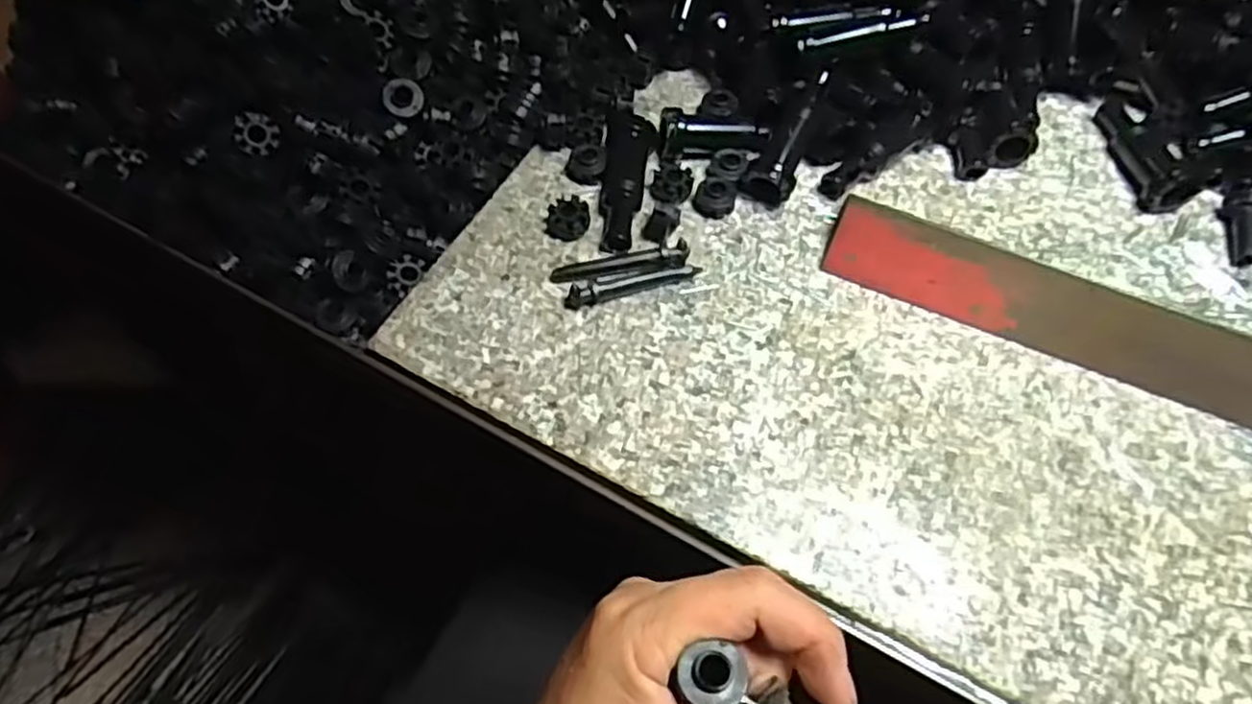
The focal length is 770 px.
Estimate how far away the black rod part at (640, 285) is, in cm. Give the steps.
Endpoints: (564, 299), (700, 272)
True size ~ 6.1 cm
Apparent size = sqrt((700 - 564)**2 + (299 - 272)**2) = 139 px
Distance from the camera = focal length * true size / apparent size = 770 * 6.1 / 139 = 33.8 cm
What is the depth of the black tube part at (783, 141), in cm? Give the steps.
Endpoints: (828, 68), (748, 199)
True size ~ 7.4 cm
Apparent size = sqrt((828 - 748)**2 + (199 - 68)**2) = 153 px
Distance from the camera = focal length * true size / apparent size = 770 * 7.4 / 153 = 37.2 cm
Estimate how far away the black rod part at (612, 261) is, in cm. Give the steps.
Endpoints: (550, 281), (689, 251)
True size ~ 6.4 cm
Apparent size = sqrt((689 - 550)**2 + (281 - 251)**2) = 142 px
Distance from the camera = focal length * true size / apparent size = 770 * 6.4 / 142 = 34.7 cm
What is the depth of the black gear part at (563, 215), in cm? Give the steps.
Endpoints: (543, 220), (590, 220)
True size ~ 2.2 cm
Apparent size = 590 - 543 = 47 px
Distance from the camera = focal length * true size / apparent size = 770 * 2.2 / 47 = 36.0 cm
